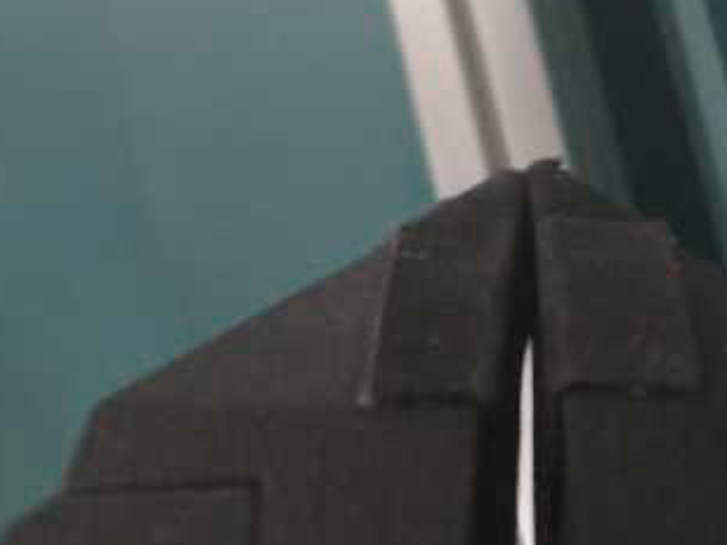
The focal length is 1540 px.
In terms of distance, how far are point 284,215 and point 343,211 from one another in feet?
0.052

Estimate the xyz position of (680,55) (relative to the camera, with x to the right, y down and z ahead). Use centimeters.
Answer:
(7.4, -5.0, 35.1)

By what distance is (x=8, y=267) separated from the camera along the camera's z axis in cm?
41.5

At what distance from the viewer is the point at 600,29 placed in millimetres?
356

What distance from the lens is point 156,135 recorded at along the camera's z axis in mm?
400

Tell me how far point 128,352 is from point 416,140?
0.094 meters

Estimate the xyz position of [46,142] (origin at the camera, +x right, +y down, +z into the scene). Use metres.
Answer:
(-0.084, -0.034, 0.411)

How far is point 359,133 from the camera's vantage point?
0.380 m

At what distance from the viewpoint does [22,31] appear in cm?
41.3

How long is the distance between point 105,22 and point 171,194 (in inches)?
1.95

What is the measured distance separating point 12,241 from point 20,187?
15 mm

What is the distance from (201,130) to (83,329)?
61mm

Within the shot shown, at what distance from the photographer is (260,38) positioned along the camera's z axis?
0.389 meters

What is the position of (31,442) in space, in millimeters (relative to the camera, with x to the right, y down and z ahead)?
(-87, 44, 412)

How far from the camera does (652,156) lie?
13.91 inches

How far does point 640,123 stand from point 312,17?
0.290ft

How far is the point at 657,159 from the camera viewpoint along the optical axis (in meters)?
0.353

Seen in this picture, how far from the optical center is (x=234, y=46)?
39.2 centimetres
